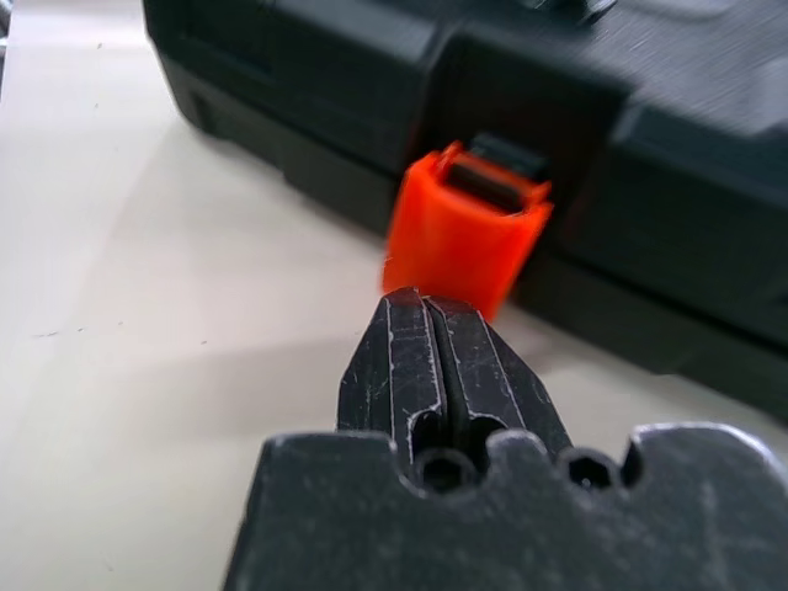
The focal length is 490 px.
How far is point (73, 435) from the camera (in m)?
0.10
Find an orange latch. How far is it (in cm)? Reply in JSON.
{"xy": [468, 228], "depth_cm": 10.0}
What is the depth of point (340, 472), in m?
0.05
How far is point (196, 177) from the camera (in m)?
0.16
